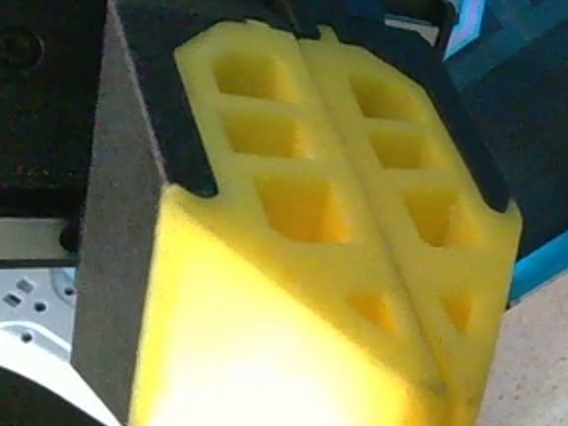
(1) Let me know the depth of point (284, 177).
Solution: Seen from the camera, point (284, 177) lies at a depth of 9.5 centimeters.
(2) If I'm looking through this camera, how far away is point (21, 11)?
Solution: Point (21, 11) sits 12.4 centimeters from the camera.
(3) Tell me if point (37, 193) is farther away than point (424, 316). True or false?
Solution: true
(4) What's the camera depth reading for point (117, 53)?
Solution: The depth at point (117, 53) is 10.5 centimeters.
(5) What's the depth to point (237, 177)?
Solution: Point (237, 177) appears at a camera distance of 9.3 centimeters.
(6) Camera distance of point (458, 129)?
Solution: The camera is separated from point (458, 129) by 11.7 centimeters.
